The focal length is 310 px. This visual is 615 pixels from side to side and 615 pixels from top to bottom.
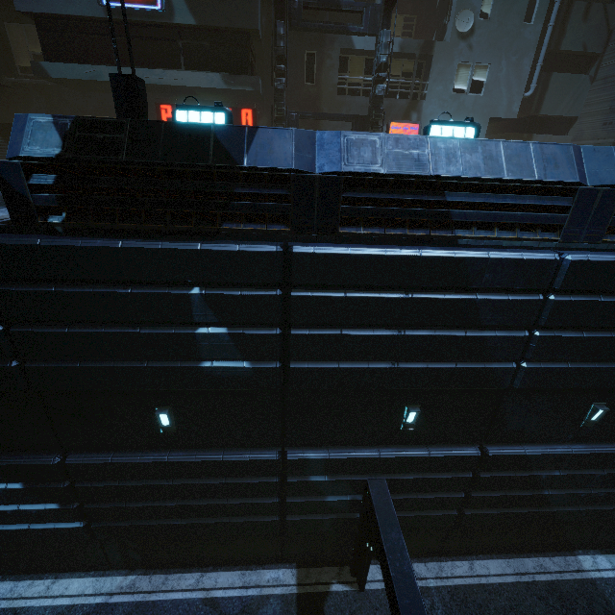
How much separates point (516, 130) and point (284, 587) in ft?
88.0

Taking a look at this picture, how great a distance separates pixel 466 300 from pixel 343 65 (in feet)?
50.9

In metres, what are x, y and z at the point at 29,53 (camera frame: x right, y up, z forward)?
(-13.02, 11.89, 14.39)

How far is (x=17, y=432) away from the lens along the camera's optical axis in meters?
8.05

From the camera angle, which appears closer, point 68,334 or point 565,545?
point 68,334

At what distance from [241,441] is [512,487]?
8792 millimetres

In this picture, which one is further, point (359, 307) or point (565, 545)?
point (565, 545)

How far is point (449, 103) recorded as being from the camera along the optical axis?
1616 centimetres

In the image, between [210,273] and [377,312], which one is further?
[377,312]

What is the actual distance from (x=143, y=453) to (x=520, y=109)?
24.7 meters

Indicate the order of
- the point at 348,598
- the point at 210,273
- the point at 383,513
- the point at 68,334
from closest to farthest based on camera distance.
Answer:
the point at 210,273 < the point at 68,334 < the point at 383,513 < the point at 348,598

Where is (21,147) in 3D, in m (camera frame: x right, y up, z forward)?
(-5.31, 2.97, 5.71)

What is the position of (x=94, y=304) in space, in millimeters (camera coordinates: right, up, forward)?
(-4456, 70, 6438)

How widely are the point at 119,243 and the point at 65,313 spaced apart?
80.9 inches

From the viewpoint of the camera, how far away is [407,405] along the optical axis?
8422 mm

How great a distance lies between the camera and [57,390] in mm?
7559

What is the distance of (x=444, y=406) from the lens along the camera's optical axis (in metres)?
8.53

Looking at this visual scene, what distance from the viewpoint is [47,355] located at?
688 centimetres

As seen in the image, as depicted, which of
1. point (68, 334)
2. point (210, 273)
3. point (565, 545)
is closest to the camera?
point (210, 273)

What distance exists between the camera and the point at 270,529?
10.1 metres

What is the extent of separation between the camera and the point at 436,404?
8469 millimetres

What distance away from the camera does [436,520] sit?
10422 millimetres

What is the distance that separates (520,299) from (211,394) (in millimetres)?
7724
